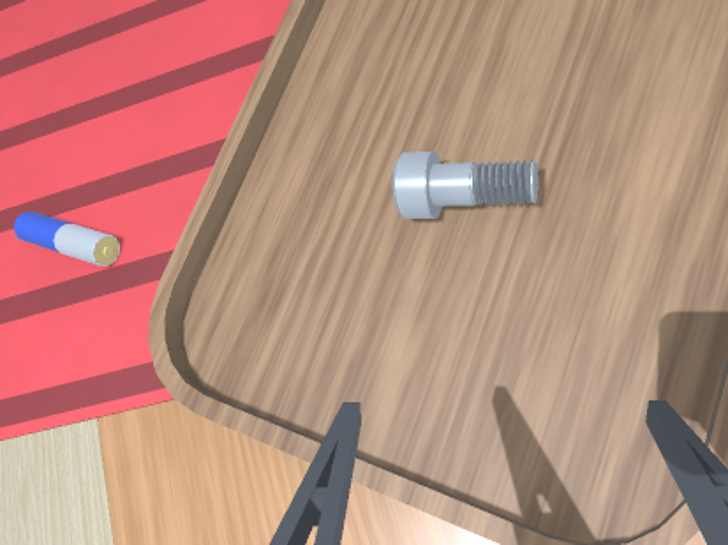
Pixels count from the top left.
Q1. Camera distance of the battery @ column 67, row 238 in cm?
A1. 29.5 cm

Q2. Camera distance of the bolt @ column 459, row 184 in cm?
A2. 22.5 cm

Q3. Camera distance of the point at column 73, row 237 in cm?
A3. 29.5 cm

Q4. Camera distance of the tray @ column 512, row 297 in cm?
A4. 22.5 cm

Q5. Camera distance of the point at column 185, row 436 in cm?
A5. 26.0 cm

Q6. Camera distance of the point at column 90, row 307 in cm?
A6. 29.7 cm

